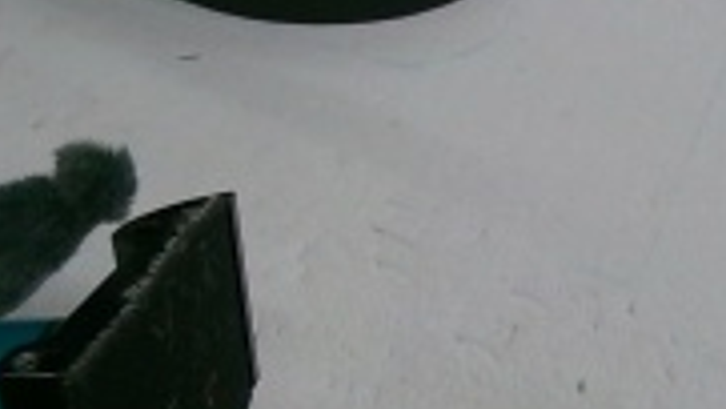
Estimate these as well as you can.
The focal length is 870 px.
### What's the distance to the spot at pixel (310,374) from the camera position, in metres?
Depth: 0.189 m.

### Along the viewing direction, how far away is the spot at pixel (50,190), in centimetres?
About 15.9 cm from the camera.

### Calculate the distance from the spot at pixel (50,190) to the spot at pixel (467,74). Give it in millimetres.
They're about 145 mm apart.

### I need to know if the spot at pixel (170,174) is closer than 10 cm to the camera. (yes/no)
no

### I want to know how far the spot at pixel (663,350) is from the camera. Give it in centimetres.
19.2 cm or so.

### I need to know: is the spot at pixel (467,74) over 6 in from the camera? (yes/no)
yes

